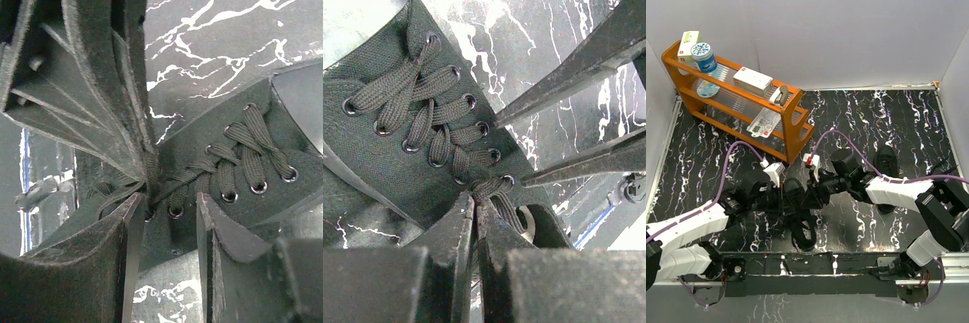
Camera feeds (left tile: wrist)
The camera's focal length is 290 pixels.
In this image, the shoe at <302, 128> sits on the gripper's right.
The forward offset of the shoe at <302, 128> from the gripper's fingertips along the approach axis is 3.2 cm.
